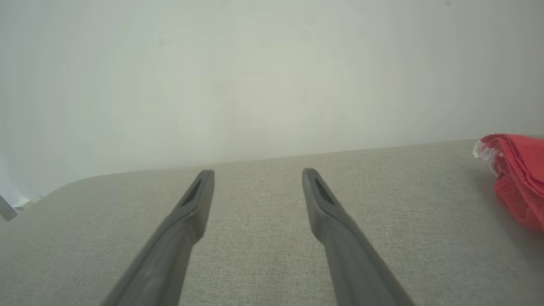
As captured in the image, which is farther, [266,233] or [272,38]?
[272,38]

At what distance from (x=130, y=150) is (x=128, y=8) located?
0.37 m

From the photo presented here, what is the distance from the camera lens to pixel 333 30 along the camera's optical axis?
1.325 feet

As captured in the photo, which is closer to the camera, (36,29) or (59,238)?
(59,238)

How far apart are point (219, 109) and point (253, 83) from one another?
10.3 cm

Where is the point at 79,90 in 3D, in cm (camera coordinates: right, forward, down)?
(-50.6, 54.7, -16.6)

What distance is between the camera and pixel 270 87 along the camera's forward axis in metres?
0.47

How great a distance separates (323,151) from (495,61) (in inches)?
13.86

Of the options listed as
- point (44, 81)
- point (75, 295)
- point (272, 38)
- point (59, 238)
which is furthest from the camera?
point (44, 81)

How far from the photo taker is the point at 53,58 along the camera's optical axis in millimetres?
515

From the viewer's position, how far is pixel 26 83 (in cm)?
56.4

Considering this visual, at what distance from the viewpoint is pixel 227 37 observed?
43.5 centimetres

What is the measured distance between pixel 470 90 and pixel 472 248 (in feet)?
1.22

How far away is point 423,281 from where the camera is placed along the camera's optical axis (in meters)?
0.17

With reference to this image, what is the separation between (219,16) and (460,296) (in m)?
0.51

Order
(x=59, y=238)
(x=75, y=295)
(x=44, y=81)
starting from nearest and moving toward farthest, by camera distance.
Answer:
(x=75, y=295) → (x=59, y=238) → (x=44, y=81)

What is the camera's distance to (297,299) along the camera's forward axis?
167 millimetres

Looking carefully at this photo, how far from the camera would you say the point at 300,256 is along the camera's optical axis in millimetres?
198

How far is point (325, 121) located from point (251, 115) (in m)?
0.17

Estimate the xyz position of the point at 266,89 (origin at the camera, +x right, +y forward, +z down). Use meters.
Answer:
(-0.012, 0.475, -0.137)

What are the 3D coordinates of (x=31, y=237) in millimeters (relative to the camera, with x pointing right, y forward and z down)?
(-341, 286, 121)

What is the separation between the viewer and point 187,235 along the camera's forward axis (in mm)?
75

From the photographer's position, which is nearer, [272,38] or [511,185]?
[511,185]
